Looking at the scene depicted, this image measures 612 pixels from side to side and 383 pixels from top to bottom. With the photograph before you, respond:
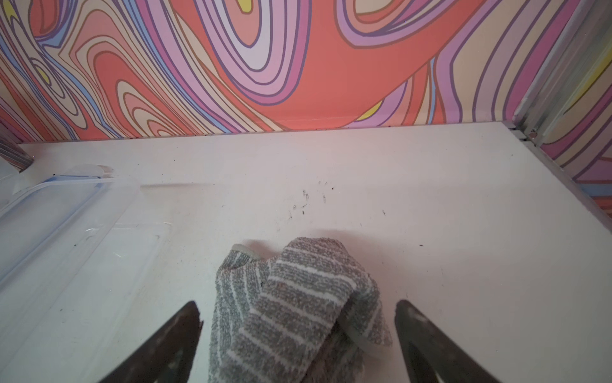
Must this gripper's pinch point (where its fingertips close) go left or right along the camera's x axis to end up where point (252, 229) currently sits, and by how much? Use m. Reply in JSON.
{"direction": "left", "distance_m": 0.055}

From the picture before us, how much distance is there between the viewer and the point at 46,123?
21.63 inches

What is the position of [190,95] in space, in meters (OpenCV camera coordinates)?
(-0.218, -0.186, 0.446)

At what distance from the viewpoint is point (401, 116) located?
1.329ft

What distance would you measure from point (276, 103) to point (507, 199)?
1.242 ft

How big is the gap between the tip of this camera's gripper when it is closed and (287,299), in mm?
52

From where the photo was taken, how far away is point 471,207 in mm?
247

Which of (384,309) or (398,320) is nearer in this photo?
(398,320)

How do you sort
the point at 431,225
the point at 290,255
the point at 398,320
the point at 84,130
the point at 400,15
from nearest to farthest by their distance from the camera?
the point at 398,320, the point at 290,255, the point at 431,225, the point at 400,15, the point at 84,130

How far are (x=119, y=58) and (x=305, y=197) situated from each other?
454mm

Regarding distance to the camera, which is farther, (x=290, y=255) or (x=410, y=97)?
(x=410, y=97)

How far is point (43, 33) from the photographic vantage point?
0.408 m

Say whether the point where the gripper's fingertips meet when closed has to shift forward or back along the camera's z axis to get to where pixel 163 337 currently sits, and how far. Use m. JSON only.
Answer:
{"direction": "back", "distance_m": 0.022}

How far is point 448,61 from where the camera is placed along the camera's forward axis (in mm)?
338

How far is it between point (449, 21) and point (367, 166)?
22.6 cm

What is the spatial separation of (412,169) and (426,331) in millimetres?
268

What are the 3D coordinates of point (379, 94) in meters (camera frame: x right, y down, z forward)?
(0.151, -0.163, 0.388)

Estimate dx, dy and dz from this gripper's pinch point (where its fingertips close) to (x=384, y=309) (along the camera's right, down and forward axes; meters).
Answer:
(0.078, 0.046, 0.094)

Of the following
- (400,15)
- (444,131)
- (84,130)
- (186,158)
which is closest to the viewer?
(400,15)

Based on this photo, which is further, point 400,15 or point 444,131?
point 444,131

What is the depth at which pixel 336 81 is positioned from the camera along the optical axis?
1.267ft

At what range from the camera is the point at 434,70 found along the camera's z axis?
0.349m

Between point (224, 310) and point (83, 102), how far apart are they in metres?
0.600

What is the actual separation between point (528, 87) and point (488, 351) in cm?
39.6

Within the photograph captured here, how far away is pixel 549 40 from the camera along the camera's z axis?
30.2 cm

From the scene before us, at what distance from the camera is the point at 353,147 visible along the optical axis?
35.4cm

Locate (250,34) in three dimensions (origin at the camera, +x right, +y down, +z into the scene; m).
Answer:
(-0.076, -0.246, 0.361)
